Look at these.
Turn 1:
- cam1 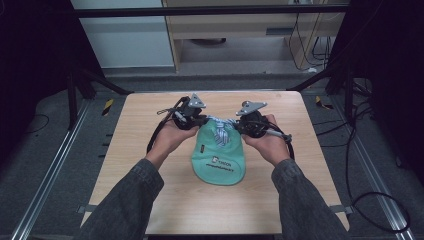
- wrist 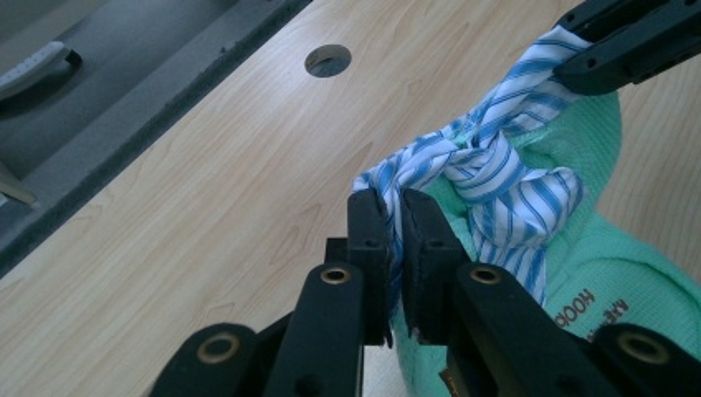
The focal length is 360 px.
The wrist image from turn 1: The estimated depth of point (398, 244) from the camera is 94 millimeters.
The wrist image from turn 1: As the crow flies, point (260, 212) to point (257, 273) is 51 millimeters.
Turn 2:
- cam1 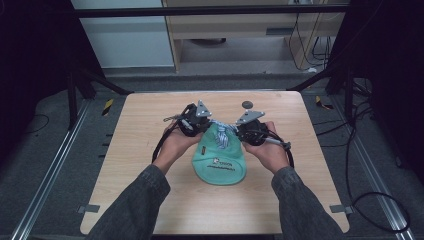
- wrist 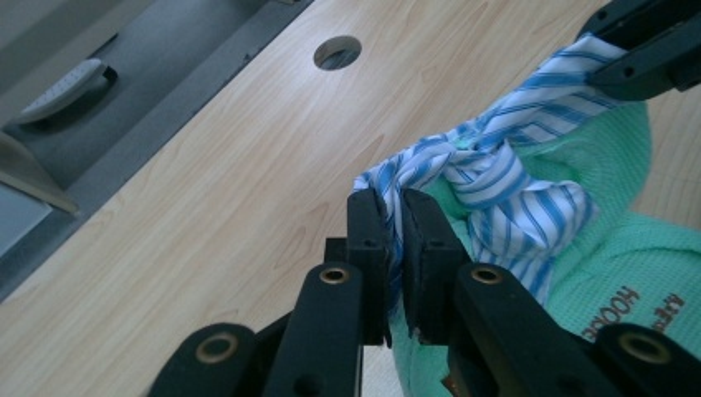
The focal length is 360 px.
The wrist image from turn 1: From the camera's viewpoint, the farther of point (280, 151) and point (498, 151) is point (280, 151).
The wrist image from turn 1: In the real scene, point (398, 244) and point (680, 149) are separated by 290 millimeters, point to point.
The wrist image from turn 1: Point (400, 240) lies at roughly 94 millimeters from the camera.
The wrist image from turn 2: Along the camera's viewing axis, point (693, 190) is 210 millimeters out.
